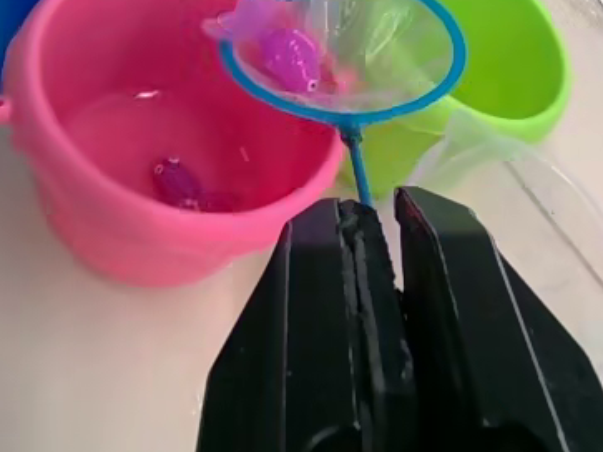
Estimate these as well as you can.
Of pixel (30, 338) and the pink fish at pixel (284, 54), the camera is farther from pixel (30, 338).
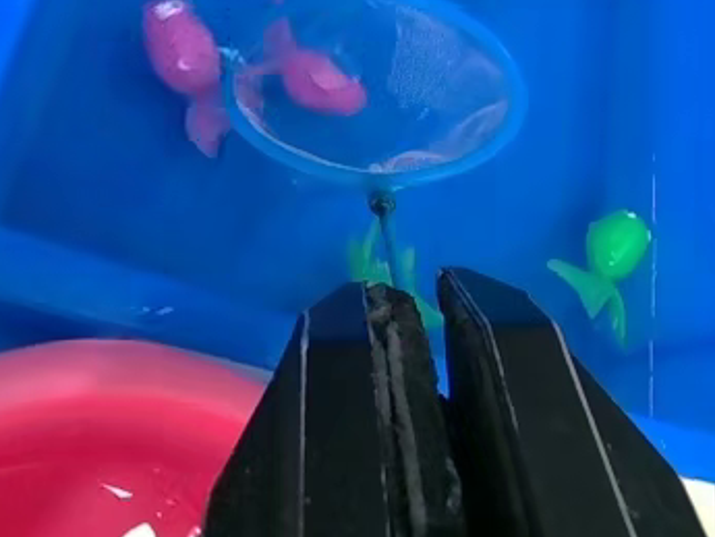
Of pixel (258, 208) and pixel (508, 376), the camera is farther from pixel (258, 208).
